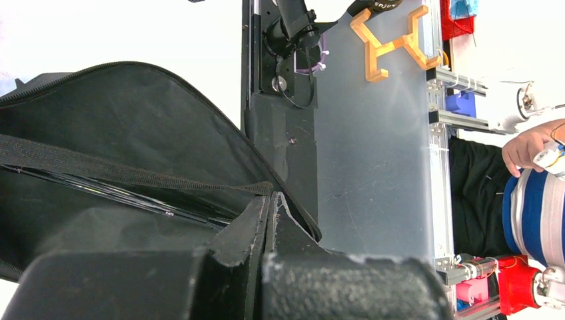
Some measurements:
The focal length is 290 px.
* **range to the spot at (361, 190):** 619 mm.
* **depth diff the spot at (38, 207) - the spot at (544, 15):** -1461 mm.
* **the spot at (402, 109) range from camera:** 712 mm.
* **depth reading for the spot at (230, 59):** 492 mm.
